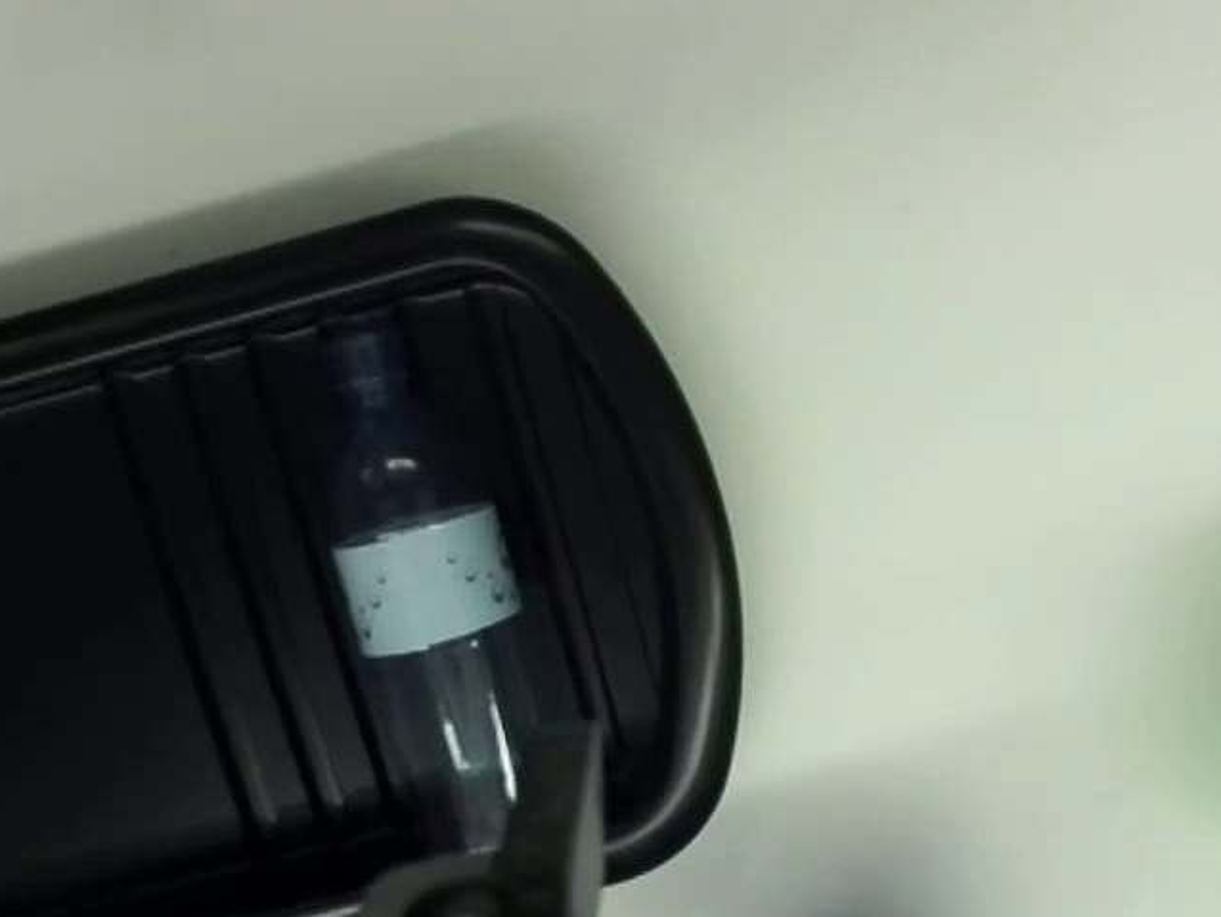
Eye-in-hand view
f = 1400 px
Input: Across, is the white label bigger than 5 cm?
A. Yes
B. No
Output: B
Input: What is the longest measurement of the white label?
A. 15.3 cm
B. 3.5 cm
C. 32.0 cm
D. 7.3 cm
Output: B
Input: depth from camera for the white label
A. 120.1 cm
B. 29.8 cm
C. 14.8 cm
D. 59.8 cm
Output: B
